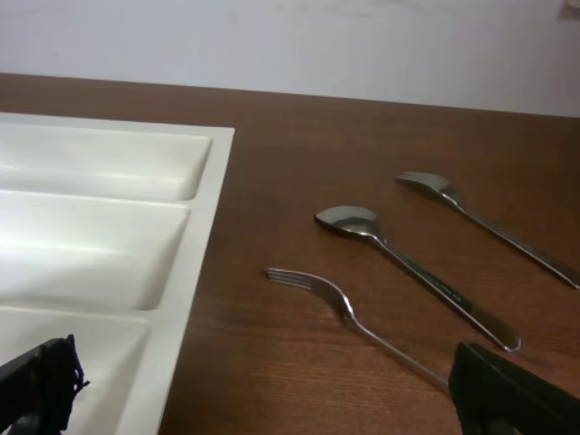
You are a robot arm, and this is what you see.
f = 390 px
depth at the point at (267, 318) (metres) ... 0.283
viewer distance to the point at (255, 33) (metres) ... 0.539
lens-to-point at (515, 203) distance (metres) ... 0.417
the point at (402, 213) → the point at (219, 383) length (metres) ... 0.238
closer to viewer the point at (373, 197) vs the point at (219, 383) ... point at (219, 383)
closer to camera (the point at (402, 213) vs the point at (510, 318)) ... point at (510, 318)
line length the point at (255, 33) to the point at (267, 318) (metres) ... 0.418
